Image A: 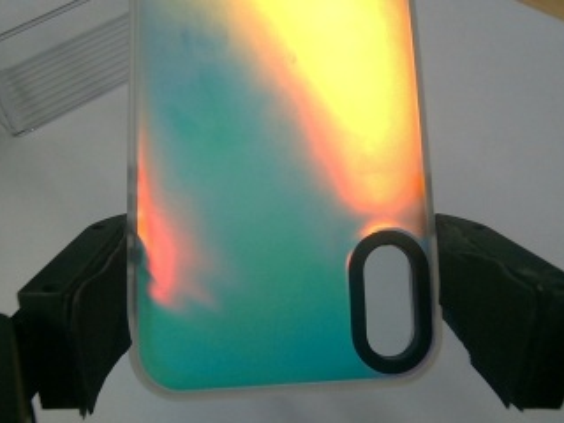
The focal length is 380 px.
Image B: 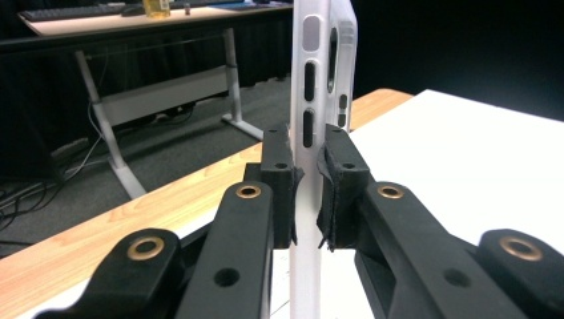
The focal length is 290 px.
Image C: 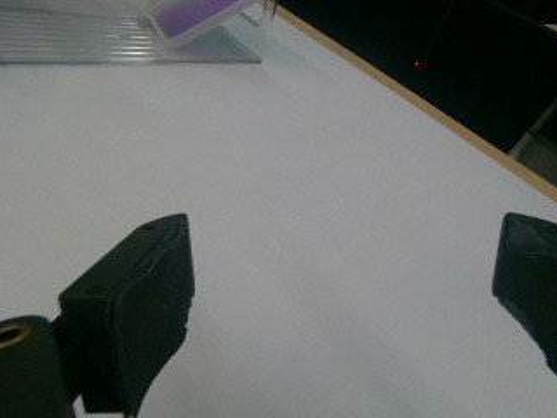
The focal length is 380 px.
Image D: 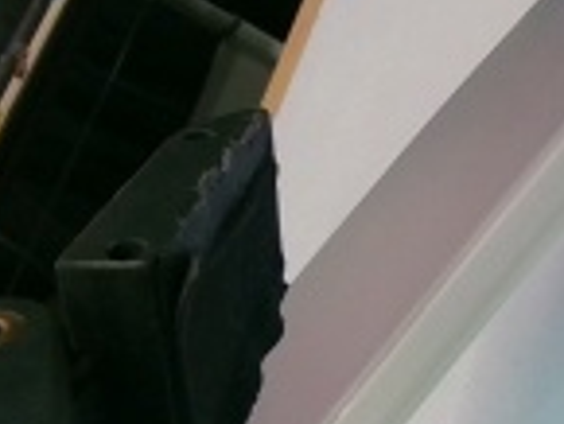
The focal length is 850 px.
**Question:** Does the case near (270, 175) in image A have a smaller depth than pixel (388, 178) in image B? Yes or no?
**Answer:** Yes

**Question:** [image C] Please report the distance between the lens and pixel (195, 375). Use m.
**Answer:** ~0.152 metres

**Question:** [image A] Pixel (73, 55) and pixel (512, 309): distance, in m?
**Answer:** ~0.379 metres

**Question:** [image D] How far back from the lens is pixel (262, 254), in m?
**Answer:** ~0.105 metres

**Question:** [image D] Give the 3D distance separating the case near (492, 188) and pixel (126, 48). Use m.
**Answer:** ~1.795 metres

